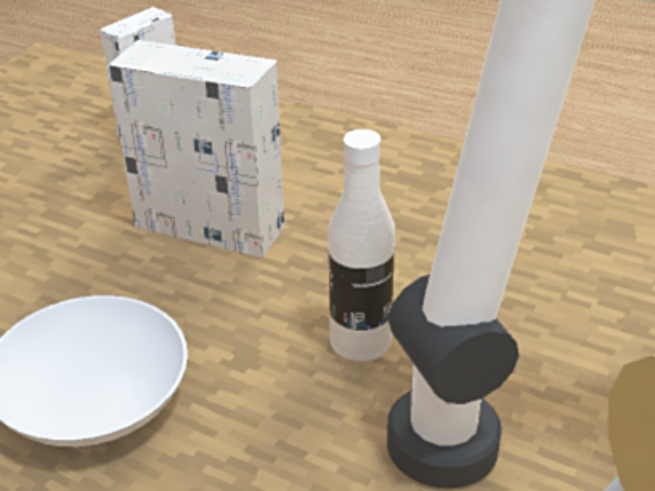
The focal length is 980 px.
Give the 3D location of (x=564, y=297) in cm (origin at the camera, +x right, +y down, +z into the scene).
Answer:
(23.7, 5.4, 103.5)

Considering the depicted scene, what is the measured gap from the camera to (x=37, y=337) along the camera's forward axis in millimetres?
954

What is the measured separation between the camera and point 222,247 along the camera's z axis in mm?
1111

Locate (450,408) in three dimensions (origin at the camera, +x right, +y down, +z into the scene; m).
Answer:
(0.097, 0.131, 0.805)

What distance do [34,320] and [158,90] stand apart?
0.269 m

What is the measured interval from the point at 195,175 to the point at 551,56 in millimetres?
511

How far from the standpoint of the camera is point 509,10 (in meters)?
0.636

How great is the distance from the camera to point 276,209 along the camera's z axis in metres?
1.106

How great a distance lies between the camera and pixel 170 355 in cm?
93.5

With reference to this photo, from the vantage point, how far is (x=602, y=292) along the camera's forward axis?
3.414 ft

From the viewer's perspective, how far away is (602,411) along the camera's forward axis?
90.9 cm

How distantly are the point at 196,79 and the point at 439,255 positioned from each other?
36.8 cm

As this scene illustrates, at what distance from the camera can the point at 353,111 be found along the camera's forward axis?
2.697 m

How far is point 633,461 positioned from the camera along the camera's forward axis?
1.163ft

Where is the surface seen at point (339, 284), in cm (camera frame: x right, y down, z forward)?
(1.0, 3.6, 91.5)
